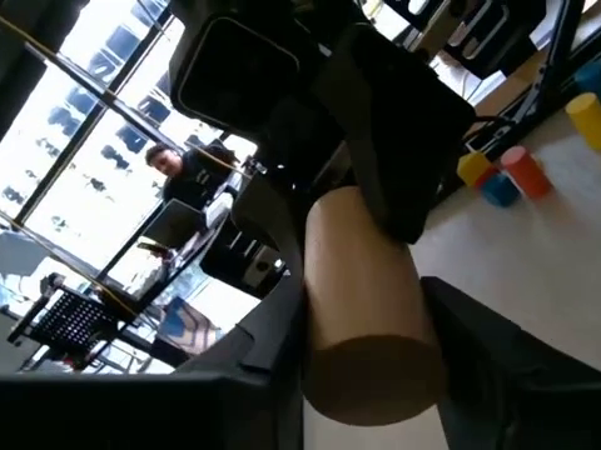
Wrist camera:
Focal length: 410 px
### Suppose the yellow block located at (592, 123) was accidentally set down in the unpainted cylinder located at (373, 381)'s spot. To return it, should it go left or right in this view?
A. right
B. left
A. right

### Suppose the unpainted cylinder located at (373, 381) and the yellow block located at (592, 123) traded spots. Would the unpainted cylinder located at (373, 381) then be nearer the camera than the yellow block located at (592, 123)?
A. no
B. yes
A. no

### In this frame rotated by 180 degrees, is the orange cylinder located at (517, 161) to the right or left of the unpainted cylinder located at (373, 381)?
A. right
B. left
B. left

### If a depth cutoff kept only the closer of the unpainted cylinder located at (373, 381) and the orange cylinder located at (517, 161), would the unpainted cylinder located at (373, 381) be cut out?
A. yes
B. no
B. no

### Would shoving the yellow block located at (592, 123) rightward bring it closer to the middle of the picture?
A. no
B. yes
A. no

